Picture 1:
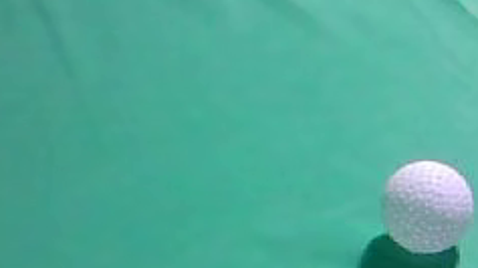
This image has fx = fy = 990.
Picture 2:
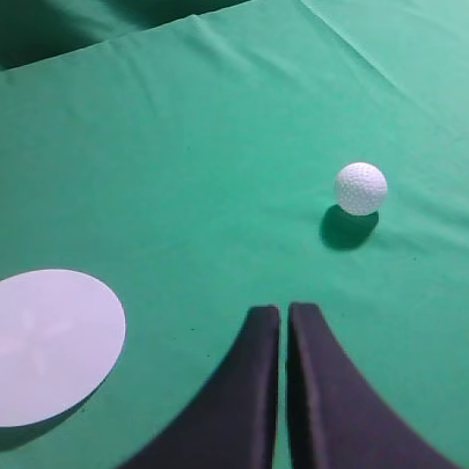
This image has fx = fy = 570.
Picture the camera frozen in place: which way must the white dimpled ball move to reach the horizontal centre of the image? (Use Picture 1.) left
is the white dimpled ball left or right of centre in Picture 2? right
